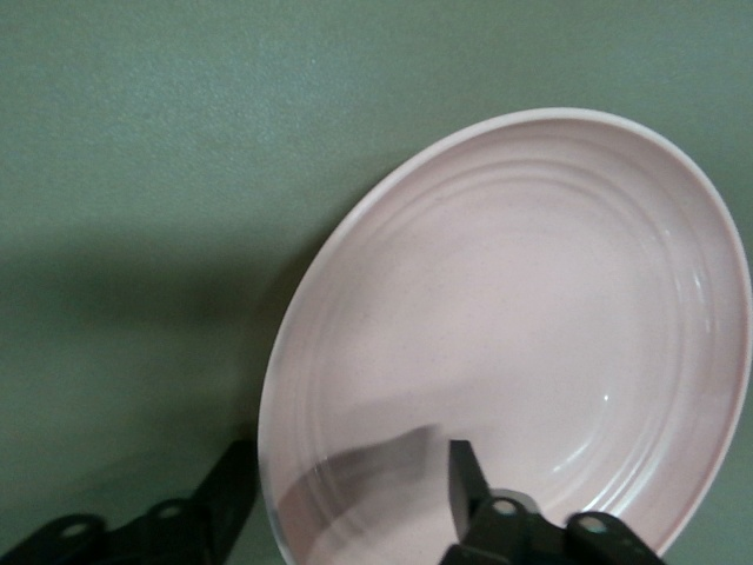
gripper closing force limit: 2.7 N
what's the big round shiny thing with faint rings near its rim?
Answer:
a pale pink plate
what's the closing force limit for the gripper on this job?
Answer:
the gripper's closing force limit is 2.7 N.
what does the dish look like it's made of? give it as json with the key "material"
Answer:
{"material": "glazed ceramic"}
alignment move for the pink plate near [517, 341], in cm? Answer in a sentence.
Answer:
The alignment correction needed for the pink plate near [517, 341] in the end effector's frame is 6.3 centimeters to the right and 4.0 centimeters up.
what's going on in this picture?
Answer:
a black two-fingered gripper is at the rim of a pale pink plate, with a plain green surface behind it.
